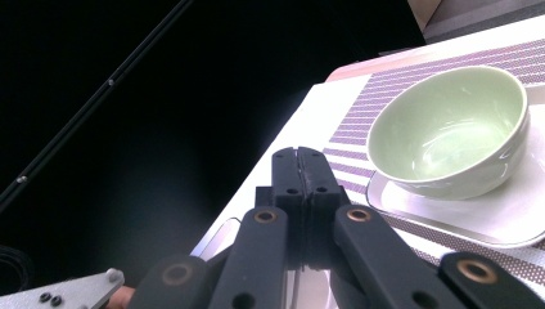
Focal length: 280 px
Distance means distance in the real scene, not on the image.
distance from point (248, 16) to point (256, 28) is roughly 0.07 meters
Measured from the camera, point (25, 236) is 0.99 meters away.
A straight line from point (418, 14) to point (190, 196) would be 1.69 meters long.
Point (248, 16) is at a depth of 1.37 meters.
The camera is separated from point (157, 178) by 1.19 meters.
